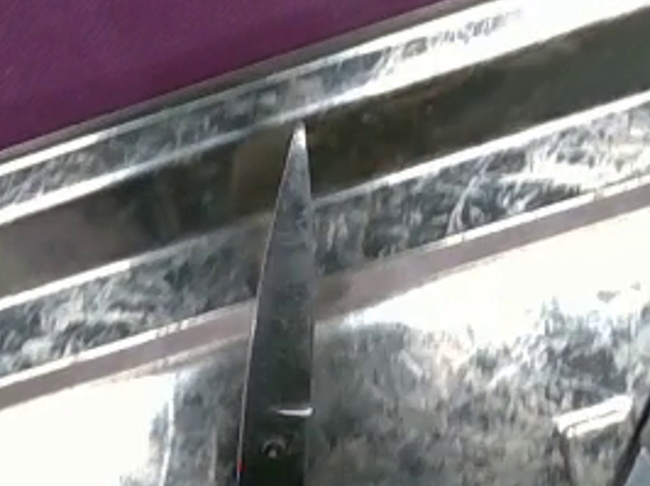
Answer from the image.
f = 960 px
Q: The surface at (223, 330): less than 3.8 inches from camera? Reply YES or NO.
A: NO
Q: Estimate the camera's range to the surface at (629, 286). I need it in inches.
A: around 5.9 inches
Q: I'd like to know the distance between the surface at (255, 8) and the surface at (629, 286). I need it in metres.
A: around 0.070 metres
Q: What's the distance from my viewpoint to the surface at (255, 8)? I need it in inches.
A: around 5.4 inches
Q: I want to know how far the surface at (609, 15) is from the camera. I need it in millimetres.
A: around 137 millimetres
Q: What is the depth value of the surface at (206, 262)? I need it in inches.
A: around 5.7 inches
